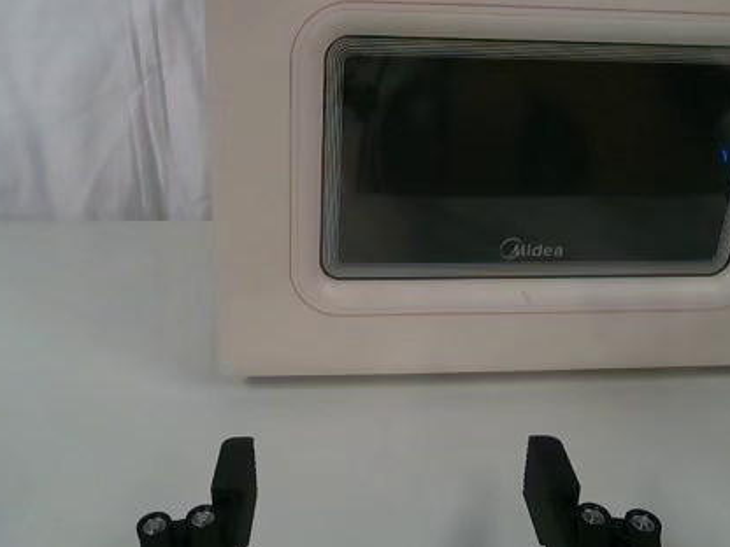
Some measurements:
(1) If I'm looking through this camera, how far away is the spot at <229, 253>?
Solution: 34 centimeters
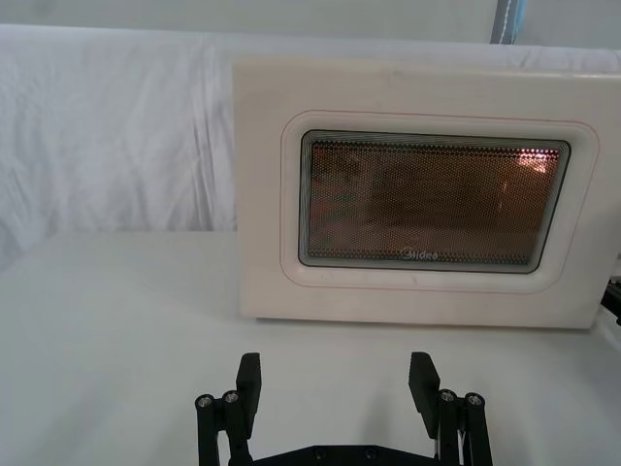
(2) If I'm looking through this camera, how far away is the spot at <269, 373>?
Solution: 33 centimeters
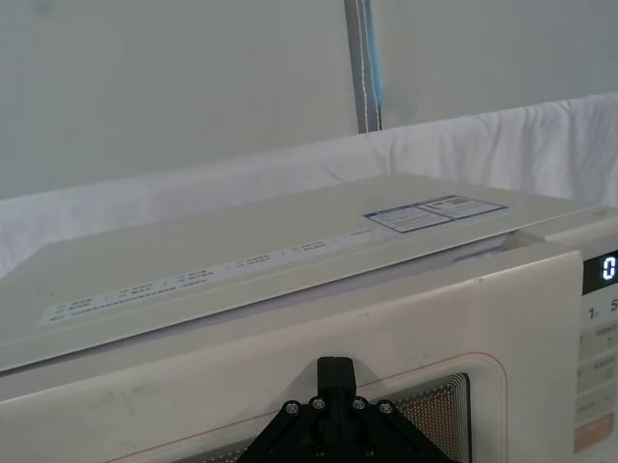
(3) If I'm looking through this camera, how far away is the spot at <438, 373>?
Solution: 19 centimeters
